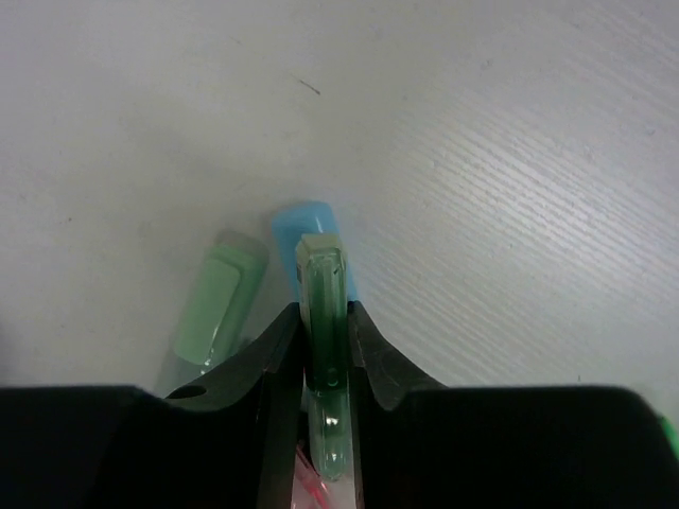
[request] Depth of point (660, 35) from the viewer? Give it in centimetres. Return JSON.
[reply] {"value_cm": 15}
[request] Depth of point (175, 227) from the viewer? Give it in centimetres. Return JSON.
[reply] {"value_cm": 17}
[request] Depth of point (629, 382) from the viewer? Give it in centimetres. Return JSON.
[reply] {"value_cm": 16}
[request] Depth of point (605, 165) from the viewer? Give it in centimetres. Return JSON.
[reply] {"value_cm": 16}
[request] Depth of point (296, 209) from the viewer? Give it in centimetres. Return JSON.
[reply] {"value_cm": 16}
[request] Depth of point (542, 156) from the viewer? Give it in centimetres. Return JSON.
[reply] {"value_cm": 16}
